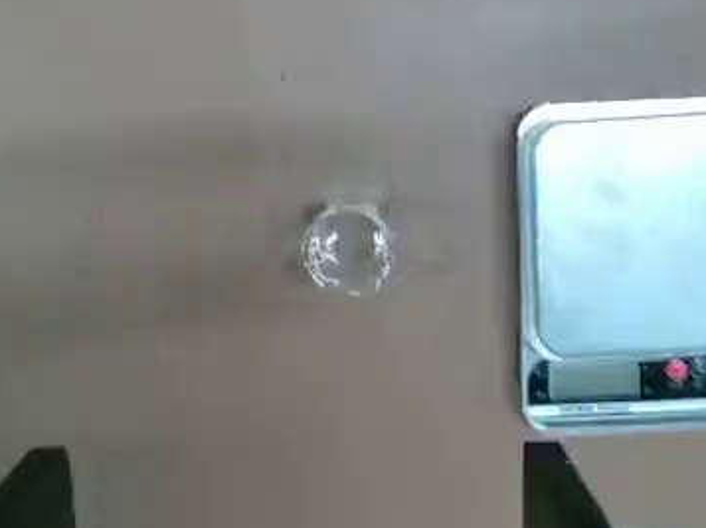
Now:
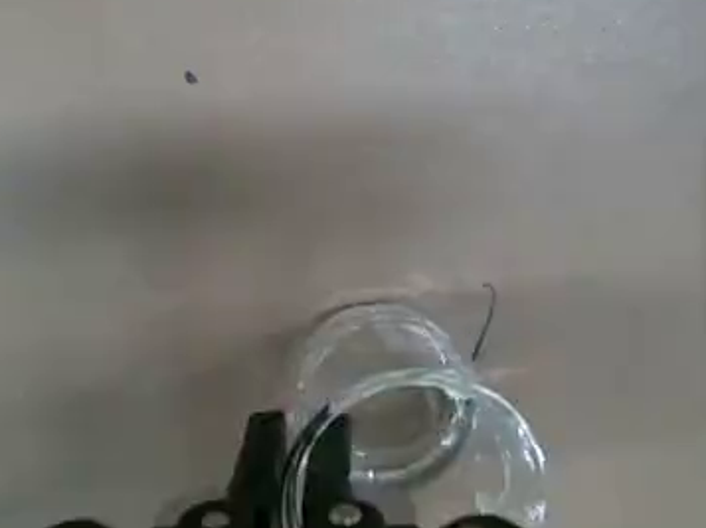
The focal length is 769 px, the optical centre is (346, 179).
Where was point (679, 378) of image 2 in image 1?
[467, 233]
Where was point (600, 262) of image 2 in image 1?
[439, 180]
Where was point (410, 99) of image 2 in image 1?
[369, 104]
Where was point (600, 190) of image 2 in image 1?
[442, 151]
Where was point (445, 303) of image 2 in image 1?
[374, 190]
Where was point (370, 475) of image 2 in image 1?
[334, 261]
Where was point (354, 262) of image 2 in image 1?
[339, 168]
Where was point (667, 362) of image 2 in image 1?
[463, 226]
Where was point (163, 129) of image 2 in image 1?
[267, 103]
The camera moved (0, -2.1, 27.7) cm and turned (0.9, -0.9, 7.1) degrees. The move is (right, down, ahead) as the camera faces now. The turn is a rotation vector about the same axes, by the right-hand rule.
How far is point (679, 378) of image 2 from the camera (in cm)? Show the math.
Match in image 1: (467, 233)
Lens distortion: small
With the camera's turn undone = (467, 233) rotated by (-0.9, 0.9, -7.1) degrees = (486, 229)
Shift in x = 486 - 679 = -193 px
Pixels from centre = 486 - 346 = 140 px
Depth = (focal length × move right - pixels from centre × move ahead) / shift = (769 × 0 - 140 × 27.7) / (-193) = (0 - 3878) / (-193) = -3878 / (-193) = 20.1 cm
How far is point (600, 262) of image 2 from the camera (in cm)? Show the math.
Match in image 1: (439, 180)
Lens distortion: small
With the camera's turn undone = (439, 180) rotated by (-0.9, 0.9, -7.1) degrees = (451, 180)
Shift in x = 451 - 600 = -149 px
Pixels from centre = 451 - 346 = 105 px
Depth = (focal length × move right - pixels from centre × move ahead) / shift = (769 × 0 - 105 × 27.7) / (-149) = (0 - 2908.5) / (-149) = -2908.5 / (-149) = 19.5 cm
